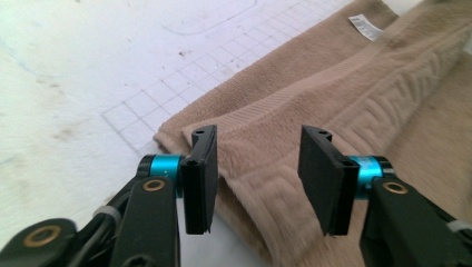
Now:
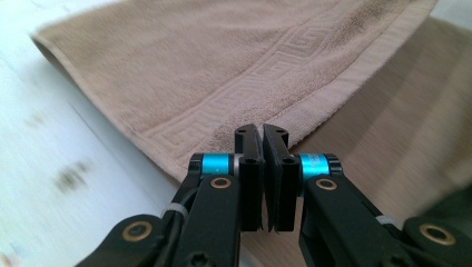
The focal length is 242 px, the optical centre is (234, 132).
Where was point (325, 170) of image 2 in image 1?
on the gripper
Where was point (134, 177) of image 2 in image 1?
hidden
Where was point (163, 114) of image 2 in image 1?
hidden
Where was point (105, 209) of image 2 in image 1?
hidden
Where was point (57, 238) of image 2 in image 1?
out of view
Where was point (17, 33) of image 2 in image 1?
[23, 24]
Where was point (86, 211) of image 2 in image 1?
hidden
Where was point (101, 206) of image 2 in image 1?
hidden
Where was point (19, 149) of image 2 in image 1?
[50, 168]
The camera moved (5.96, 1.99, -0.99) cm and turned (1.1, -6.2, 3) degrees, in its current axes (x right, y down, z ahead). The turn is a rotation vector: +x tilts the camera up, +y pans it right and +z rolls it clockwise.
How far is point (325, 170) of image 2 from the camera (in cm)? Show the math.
Same point in image 1: it moves with the camera, so can't triangulate
Depth by eye ~ 8.1 cm
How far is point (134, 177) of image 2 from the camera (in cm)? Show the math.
Same point in image 1: hidden, so can't triangulate
Depth by eye ~ 16.6 cm
